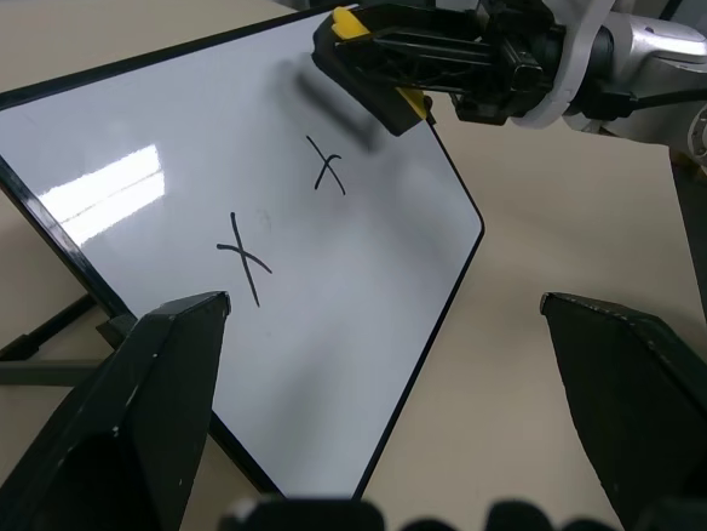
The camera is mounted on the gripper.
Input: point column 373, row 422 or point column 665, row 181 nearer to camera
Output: point column 373, row 422
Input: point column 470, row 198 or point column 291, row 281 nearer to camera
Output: point column 291, row 281
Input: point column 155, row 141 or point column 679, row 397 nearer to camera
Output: point column 679, row 397
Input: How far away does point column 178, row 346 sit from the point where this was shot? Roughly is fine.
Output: ~0.08 m
